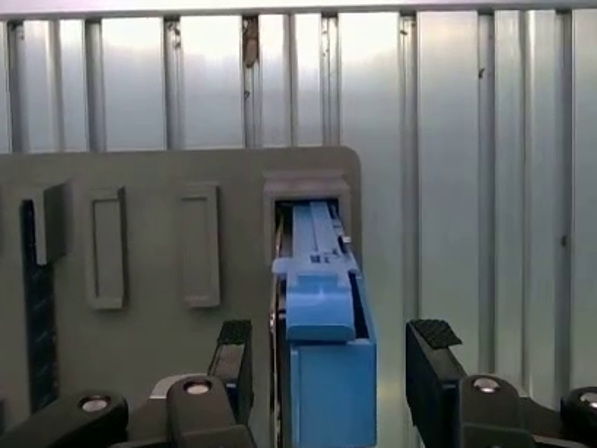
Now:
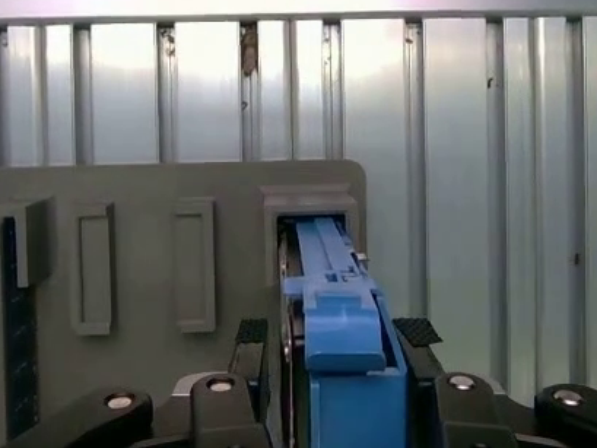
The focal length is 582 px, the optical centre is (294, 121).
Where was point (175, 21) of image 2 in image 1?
[181, 15]
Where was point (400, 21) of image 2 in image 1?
[395, 14]
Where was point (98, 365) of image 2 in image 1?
[112, 336]
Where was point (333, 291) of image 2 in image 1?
[314, 270]
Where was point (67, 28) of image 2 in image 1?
[80, 22]
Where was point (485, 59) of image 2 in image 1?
[477, 50]
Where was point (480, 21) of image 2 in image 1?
[473, 13]
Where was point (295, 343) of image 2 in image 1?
[278, 316]
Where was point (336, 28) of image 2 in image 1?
[334, 21]
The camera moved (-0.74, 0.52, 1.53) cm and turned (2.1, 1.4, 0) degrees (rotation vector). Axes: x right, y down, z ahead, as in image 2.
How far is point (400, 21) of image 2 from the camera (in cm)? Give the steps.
In image 1: (395, 14)
Lens distortion: small
With the camera's turn undone = (395, 14) rotated by (-2.1, -1.4, 0) degrees = (380, 36)
Shift in x = 380 - 400 = -20 px
Pixels from centre = 380 - 294 = 86 px
Depth = (focal length * move right - pixels from centre * move ahead) / shift = (582 * (-0.74) - 86 * 1.53) / (-20) = (-430.68 - 131.58) / (-20) = -562.26 / (-20) = 28.1 cm
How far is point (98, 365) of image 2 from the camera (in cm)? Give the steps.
In image 1: (112, 336)
Lens distortion: small
With the camera's turn undone = (112, 336) rotated by (-2.1, -1.4, 0) degrees = (93, 362)
Shift in x = 93 - 98 = -5 px, too small to triangulate
Depth: about 26.8 cm
